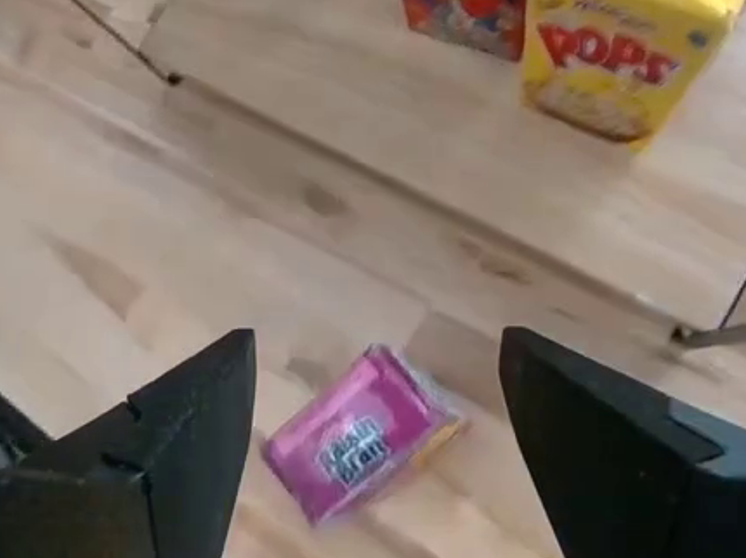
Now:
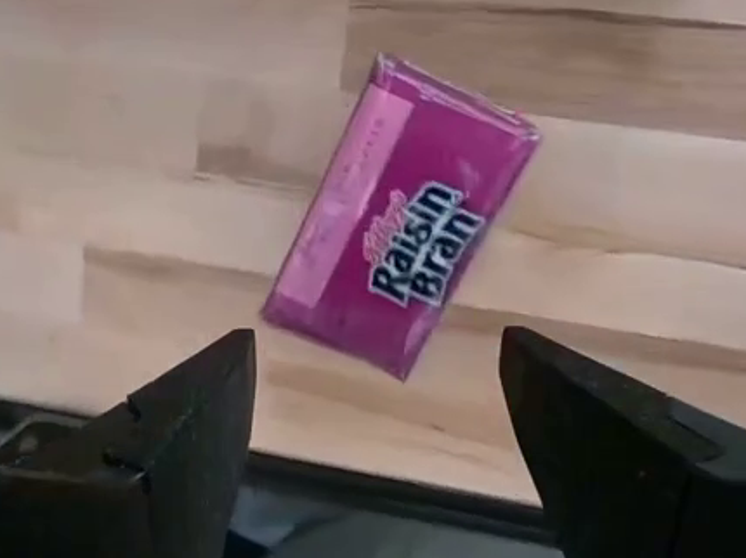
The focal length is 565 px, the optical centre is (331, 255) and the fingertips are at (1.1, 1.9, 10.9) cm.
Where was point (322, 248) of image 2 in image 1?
[303, 426]
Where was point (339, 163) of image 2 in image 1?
[333, 388]
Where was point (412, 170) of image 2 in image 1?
[363, 406]
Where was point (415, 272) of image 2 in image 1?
[342, 462]
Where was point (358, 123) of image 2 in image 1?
[350, 372]
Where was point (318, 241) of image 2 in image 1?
[303, 422]
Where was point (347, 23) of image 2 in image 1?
[421, 319]
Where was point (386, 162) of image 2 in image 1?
[352, 395]
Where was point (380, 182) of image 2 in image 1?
[345, 405]
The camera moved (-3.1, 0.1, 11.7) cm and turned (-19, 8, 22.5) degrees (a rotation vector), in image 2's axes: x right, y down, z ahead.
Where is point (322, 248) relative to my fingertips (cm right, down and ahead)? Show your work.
In image 1: (303, 426)
Lens distortion: small
Without the rotation = (303, 426) rotated by (19, -8, -22.5) degrees = (257, 252)
Disparity in x = 257 - 322 = -65 px
Pixels from centre = 257 - 331 = -74 px
Depth = (focal length * move right - pixels from centre * move ahead) / disparity = (565 * (-3.1) - (-74) * 11.7) / (-65) = (-1751.5 - (-865.8)) / (-65) = -885.7 / (-65) = 13.6 cm
Right of the camera = (x - centre x) * depth / focal length = (322 - 331) * 13.6 / 565 = -0.2 cm
Down from the camera = (y - centre y) * depth / focal length = (248 - 255) * 13.6 / 565 = -0.2 cm
From the fingertips = (right, down, depth) - fingertips = (-0.2, -0.2, 13.6) - (1.1, 1.9, 10.9) = (-1.3, -2.1, 2.7) cm
If I closed now, would that point be between the fingertips? no
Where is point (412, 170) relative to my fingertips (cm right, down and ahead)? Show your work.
In image 1: (363, 406)
Lens distortion: small
Without the rotation = (363, 406) rotated by (19, -8, -22.5) degrees = (303, 212)
Disparity in x = 303 - 412 = -109 px
Pixels from centre = 303 - 331 = -28 px
Depth = (focal length * move right - pixels from centre * move ahead) / disparity = (565 * (-3.1) - (-28) * 11.7) / (-109) = (-1751.5 - (-327.6)) / (-109) = -1423.9 / (-109) = 13.1 cm
Right of the camera = (x - centre x) * depth / focal length = (412 - 331) * 13.1 / 565 = 1.9 cm
Down from the camera = (y - centre y) * depth / focal length = (170 - 255) * 13.1 / 565 = -2.0 cm
From the fingertips = (right, down, depth) - fingertips = (1.9, -2.0, 13.1) - (1.1, 1.9, 10.9) = (0.8, -3.9, 2.2) cm
If I closed now, would that point be between the fingertips? no
